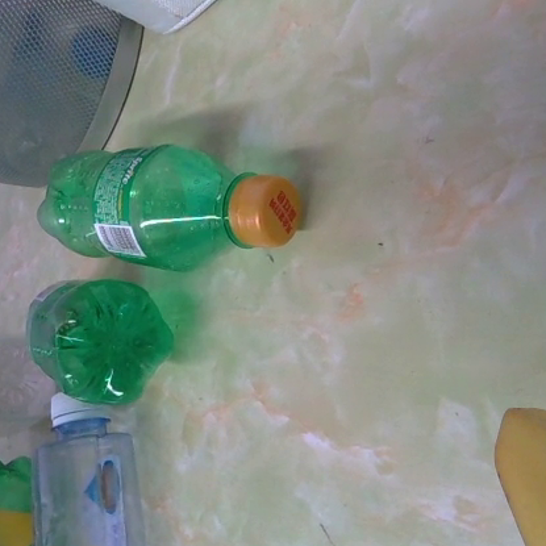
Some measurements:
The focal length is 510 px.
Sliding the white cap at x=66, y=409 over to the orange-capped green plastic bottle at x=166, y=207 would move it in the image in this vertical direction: up.
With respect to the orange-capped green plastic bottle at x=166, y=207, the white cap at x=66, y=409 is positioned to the left in the frame.
